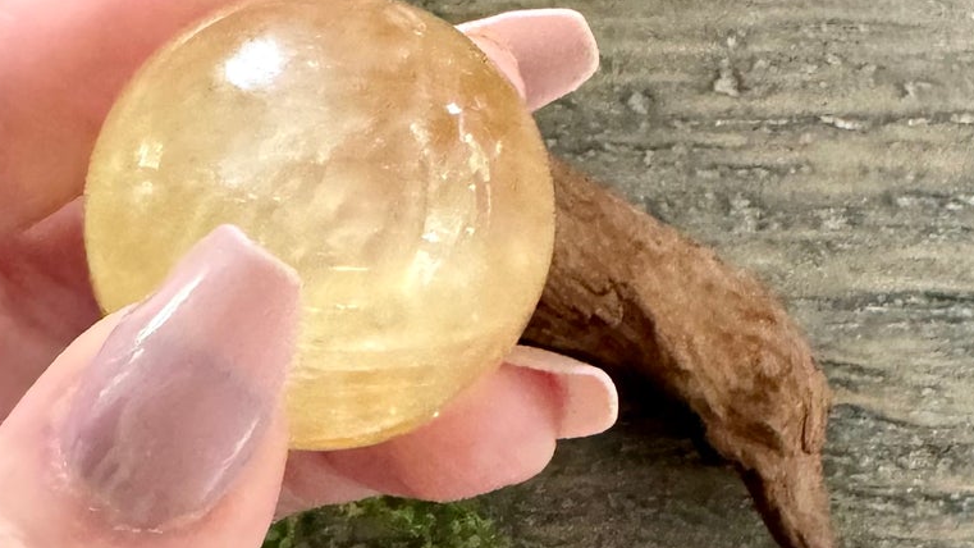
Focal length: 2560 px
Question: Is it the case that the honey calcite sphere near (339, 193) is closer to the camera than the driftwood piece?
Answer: Yep.

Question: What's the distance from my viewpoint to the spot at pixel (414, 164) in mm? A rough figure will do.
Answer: 201 mm.

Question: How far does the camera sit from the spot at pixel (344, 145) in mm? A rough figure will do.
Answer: 199 mm.

